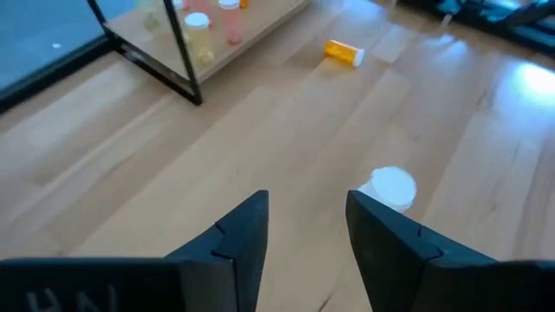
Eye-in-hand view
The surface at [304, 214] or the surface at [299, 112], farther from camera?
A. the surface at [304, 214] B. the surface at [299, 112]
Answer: B
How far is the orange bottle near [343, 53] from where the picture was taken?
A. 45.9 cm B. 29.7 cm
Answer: A
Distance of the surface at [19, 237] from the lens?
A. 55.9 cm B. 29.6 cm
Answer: B
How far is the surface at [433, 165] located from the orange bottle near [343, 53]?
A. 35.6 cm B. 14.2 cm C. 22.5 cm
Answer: C
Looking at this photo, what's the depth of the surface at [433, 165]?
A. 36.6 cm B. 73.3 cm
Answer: A
